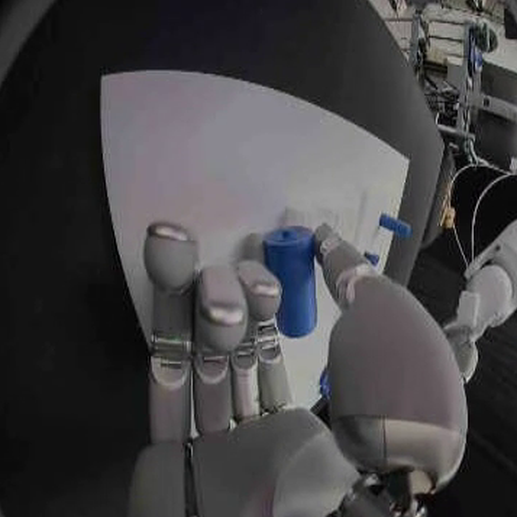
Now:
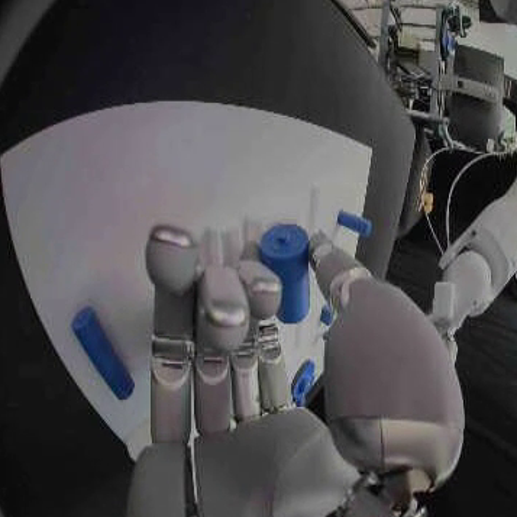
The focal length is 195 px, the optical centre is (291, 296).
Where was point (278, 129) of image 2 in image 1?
[341, 131]
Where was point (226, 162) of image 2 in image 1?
[301, 152]
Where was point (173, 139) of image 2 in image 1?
[262, 121]
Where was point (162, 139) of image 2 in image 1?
[254, 118]
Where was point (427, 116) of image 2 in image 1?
[454, 131]
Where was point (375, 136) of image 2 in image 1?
[409, 145]
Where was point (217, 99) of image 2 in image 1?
[298, 95]
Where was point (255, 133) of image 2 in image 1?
[324, 132]
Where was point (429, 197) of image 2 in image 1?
[451, 212]
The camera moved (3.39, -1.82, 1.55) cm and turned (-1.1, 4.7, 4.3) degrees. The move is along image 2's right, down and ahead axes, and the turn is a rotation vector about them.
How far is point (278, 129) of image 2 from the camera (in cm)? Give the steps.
In image 1: (341, 131)
Lens distortion: too large to triangulate
Depth by eye ≈ 13.5 cm
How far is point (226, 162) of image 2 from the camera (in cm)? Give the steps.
In image 1: (301, 152)
Lens distortion: too large to triangulate
Depth by eye ≈ 11.5 cm
